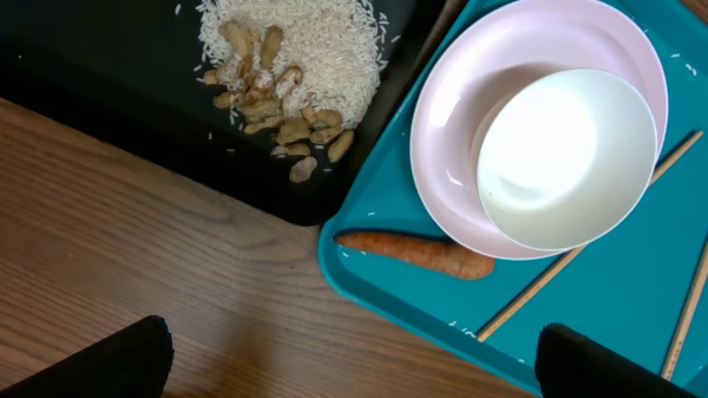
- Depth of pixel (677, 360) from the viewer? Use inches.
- 14.4 inches
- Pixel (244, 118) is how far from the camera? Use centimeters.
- 27.3 centimeters
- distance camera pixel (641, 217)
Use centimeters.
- 31.7 centimeters
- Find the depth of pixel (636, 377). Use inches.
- 2.6 inches
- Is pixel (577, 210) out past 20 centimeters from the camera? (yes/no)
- yes
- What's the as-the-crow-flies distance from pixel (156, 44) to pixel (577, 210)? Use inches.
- 12.6 inches
